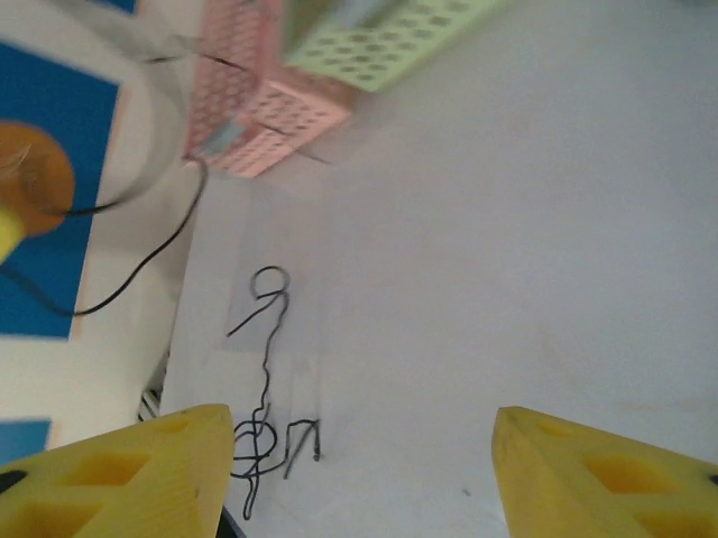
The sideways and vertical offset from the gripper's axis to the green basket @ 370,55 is 0.6 cm to the right and 6.8 cm up.
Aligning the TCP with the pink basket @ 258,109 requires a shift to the left.
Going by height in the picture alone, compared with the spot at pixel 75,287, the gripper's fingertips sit lower.
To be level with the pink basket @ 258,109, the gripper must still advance 31.4 cm.
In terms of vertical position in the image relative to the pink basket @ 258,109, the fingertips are further down.
